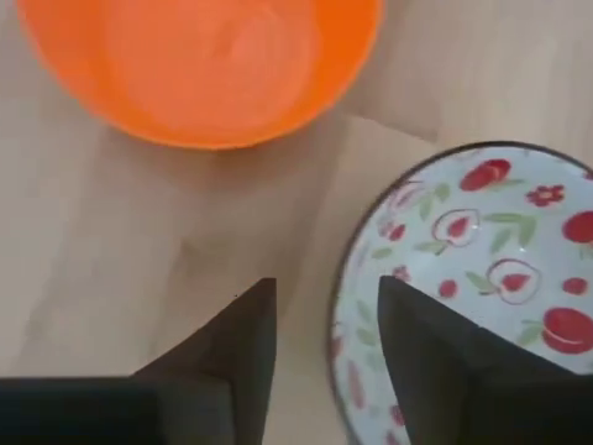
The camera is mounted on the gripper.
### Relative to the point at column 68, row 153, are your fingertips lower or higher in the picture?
Lower.

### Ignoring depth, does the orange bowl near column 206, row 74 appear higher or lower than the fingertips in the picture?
Higher.

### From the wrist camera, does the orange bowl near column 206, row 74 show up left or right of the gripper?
Left.

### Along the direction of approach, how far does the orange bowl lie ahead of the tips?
8.2 centimeters.

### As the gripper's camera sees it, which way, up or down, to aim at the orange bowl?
Up.

